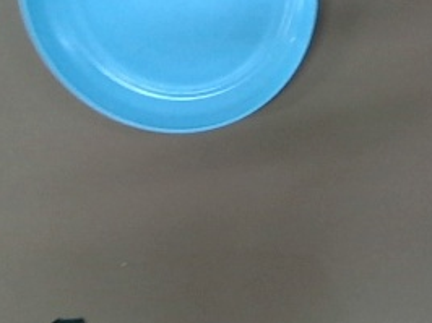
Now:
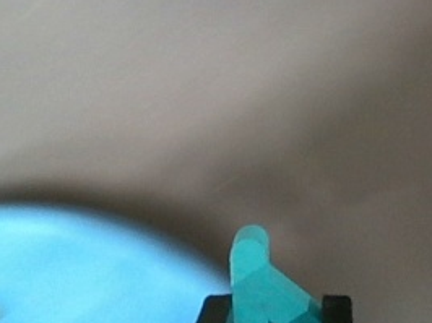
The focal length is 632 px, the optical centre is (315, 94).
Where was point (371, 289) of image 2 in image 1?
out of view
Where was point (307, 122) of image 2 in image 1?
out of view
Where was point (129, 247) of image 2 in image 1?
out of view
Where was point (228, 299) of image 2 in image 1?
on the gripper
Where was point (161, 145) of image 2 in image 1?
out of view
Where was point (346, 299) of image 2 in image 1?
on the gripper
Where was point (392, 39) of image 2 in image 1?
out of view
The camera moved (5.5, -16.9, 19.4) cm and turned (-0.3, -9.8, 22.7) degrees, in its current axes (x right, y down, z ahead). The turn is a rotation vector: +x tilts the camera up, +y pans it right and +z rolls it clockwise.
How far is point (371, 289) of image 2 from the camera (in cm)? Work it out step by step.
In image 1: out of view, so can't triangulate
Depth ≈ 23.9 cm
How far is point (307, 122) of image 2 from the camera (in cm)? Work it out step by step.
In image 1: out of view, so can't triangulate
Depth ≈ 21.7 cm
